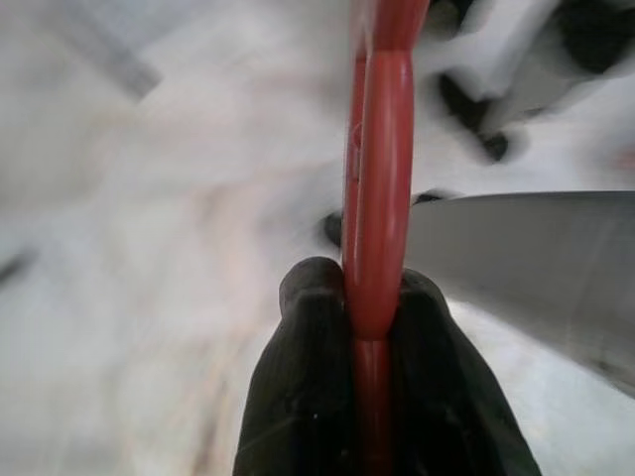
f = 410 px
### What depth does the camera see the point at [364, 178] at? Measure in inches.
Roughly 2.6 inches from the viewpoint.

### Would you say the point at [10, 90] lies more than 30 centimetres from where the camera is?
yes

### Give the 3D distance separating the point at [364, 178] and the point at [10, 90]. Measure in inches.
Roughly 39.8 inches in a straight line.

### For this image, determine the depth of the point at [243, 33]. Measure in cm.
72.4 centimetres from the camera.

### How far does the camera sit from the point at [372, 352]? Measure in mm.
69 millimetres or so.

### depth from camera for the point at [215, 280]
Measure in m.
Approximately 0.698 metres.

